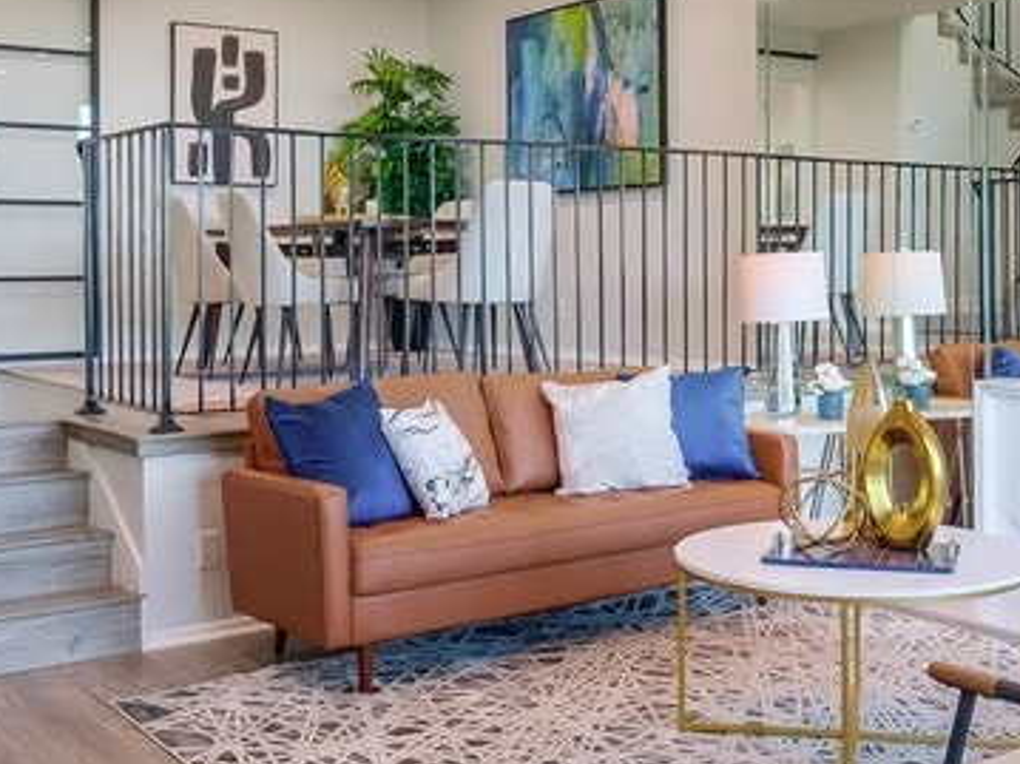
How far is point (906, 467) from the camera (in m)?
3.443
